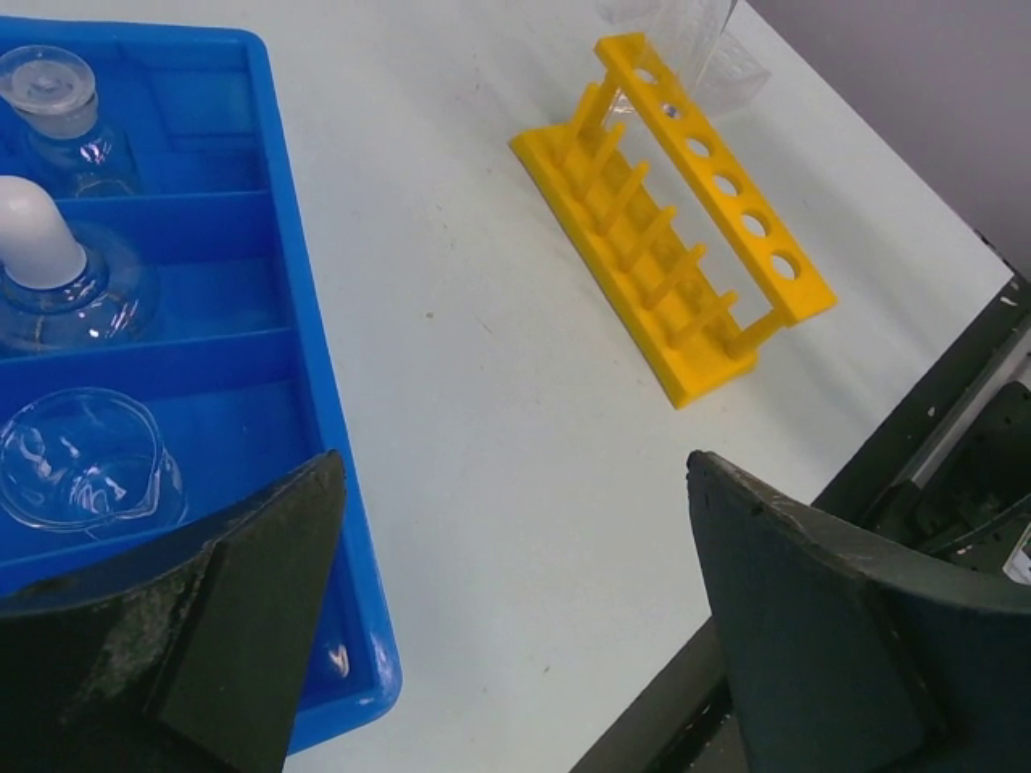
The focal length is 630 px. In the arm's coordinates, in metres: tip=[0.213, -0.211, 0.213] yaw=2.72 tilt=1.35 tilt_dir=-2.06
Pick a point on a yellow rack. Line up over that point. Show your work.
Yellow rack: pixel (685, 330)
Going straight down, the gripper lands at: (406, 594)
Error right in the image ≈ 0.165 m
Error up in the image ≈ 0.166 m
Image right, in the arm's axes = (cos(yaw), sin(yaw)) = (cos(2.72), sin(2.72)) = (-0.912, 0.409)
Image up, in the arm's axes = (-sin(yaw), cos(yaw)) = (-0.409, -0.912)
Move = error right · image right + error up · image up = 0.165 · (-0.912, 0.409) + 0.166 · (-0.409, -0.912) = (-0.218, -0.084) m
New position = tip + move = (0.213, -0.211) + (-0.218, -0.084) = (-0.005, -0.295) m
Length of the move = √((-0.218)² + (-0.084)²) = 0.234 m
Lined up to begin with (within 0.02 m)? 0.234 ≥ 0.02, so no
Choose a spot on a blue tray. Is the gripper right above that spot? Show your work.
Blue tray: pixel (234, 379)
Going straight down, the gripper lands at: (406, 594)
Error right in the image ≈ -0.098 m
Error up in the image ≈ 0.099 m
Image right, in the arm's axes = (cos(yaw), sin(yaw)) = (cos(2.72), sin(2.72)) = (-0.912, 0.409)
Image up, in the arm's axes = (-sin(yaw), cos(yaw)) = (-0.409, -0.912)
Move = error right · image right + error up · image up = -0.098 · (-0.912, 0.409) + 0.099 · (-0.409, -0.912) = (0.049, -0.130) m
New position = tip + move = (0.213, -0.211) + (0.049, -0.130) = (0.262, -0.341) m
Length of the move = √(0.049² + (-0.130)²) = 0.139 m
Lined up (within 0.02 m)? 0.139 ≥ 0.02, so no
